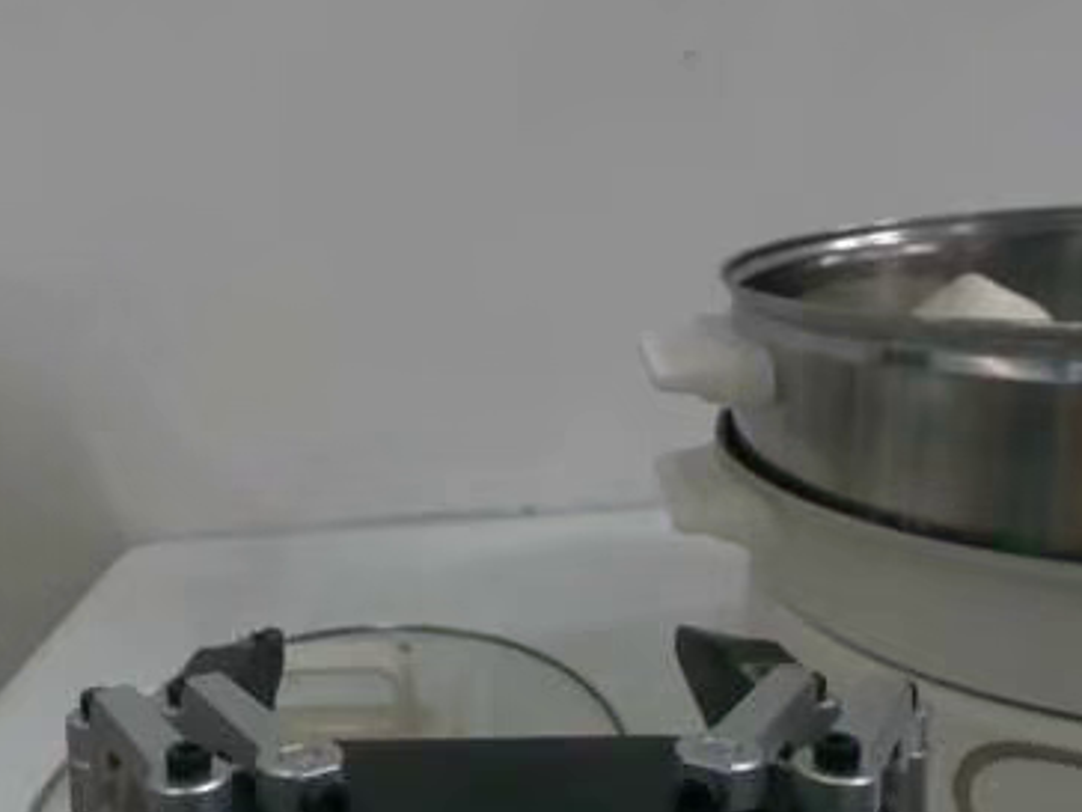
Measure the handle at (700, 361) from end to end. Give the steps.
Actual size ≈ 5.1 cm
Edges: (643, 361), (771, 361)
Size in pixels = 771 - 643 = 128 px
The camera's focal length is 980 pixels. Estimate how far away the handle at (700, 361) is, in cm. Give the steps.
Depth = focal length * actual size / size in pixels = 980 * 5.1 / 128 = 39.0 cm
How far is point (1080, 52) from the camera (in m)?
0.642
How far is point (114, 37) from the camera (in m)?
0.665
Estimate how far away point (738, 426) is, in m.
0.410
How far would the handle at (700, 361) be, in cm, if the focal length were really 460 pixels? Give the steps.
Depth = focal length * actual size / size in pixels = 460 * 5.1 / 128 = 18.3 cm
